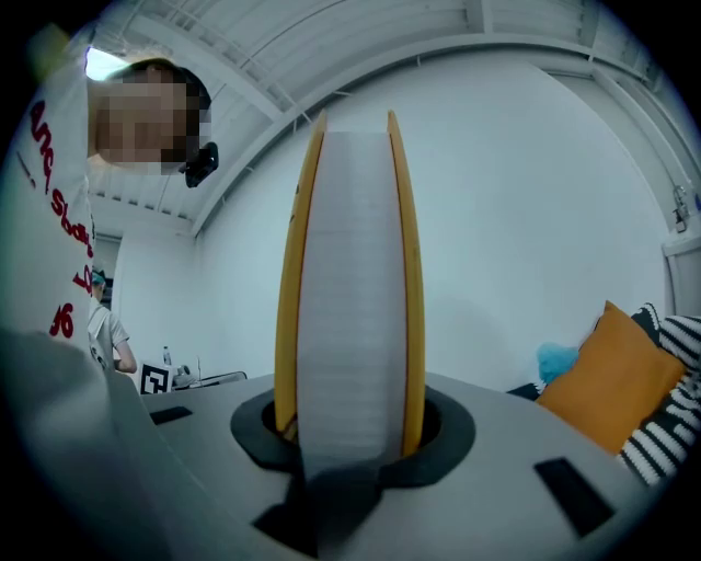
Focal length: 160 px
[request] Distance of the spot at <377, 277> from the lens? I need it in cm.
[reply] The spot at <377, 277> sits about 7 centimeters away.
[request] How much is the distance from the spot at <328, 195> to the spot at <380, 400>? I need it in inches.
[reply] Just about 4 inches.
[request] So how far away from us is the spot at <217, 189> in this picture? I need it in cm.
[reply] Depth: 129 centimeters.
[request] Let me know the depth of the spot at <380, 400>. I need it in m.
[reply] I'd say 0.05 meters.
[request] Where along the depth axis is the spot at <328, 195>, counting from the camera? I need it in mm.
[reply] About 75 millimeters.
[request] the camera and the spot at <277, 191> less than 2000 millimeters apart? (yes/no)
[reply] Yes
